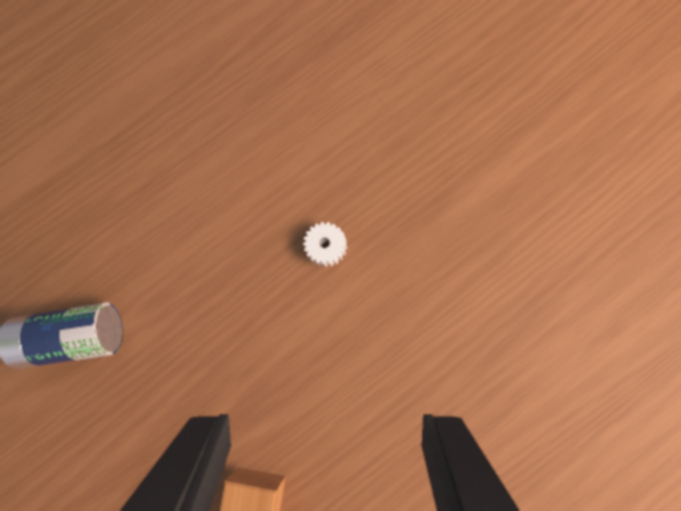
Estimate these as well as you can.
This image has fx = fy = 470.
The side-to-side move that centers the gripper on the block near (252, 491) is 5 centimetres left.
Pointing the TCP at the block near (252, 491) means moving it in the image down.
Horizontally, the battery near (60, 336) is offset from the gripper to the left.
